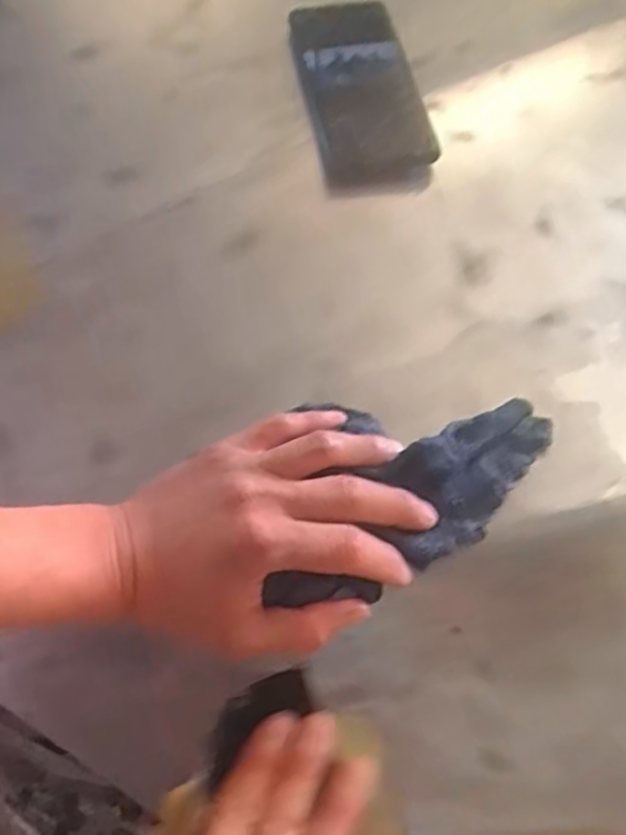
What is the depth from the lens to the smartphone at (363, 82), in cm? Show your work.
Edge pixels: (336, 4), (385, 179)
Real span across the view ≈ 13.1 cm
Span in pixels = √((385 − 336)² + (179 − 4)²) = 182 px
Focal length ≈ 690 px
Depth = focal length × real span / span in pixels = 690 × 13.1 / 182 = 49.7 cm
